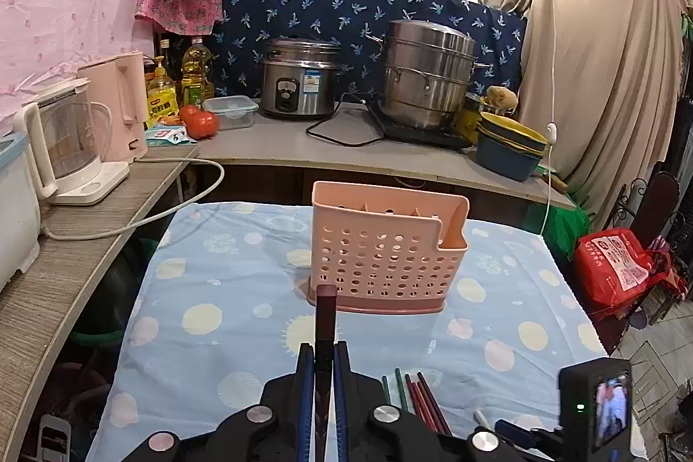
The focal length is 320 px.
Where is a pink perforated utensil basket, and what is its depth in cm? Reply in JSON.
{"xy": [390, 248], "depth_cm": 34.2}
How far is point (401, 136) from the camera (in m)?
0.840
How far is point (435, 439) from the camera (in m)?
0.063
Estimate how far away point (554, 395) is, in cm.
30.8
